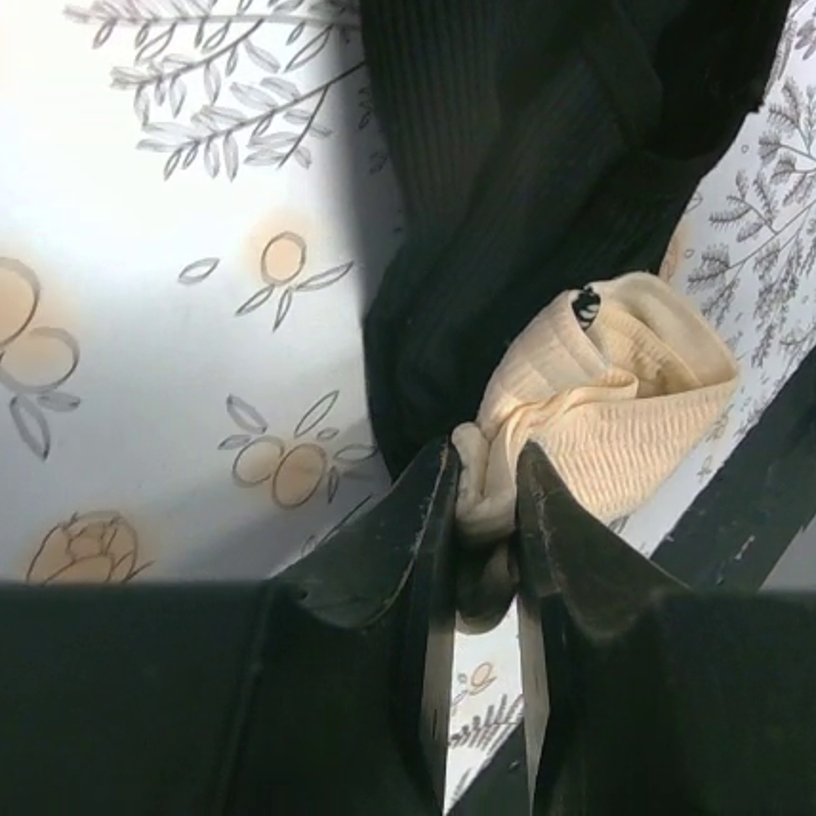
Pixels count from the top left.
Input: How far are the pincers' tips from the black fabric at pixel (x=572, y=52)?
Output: roughly 0.078 m
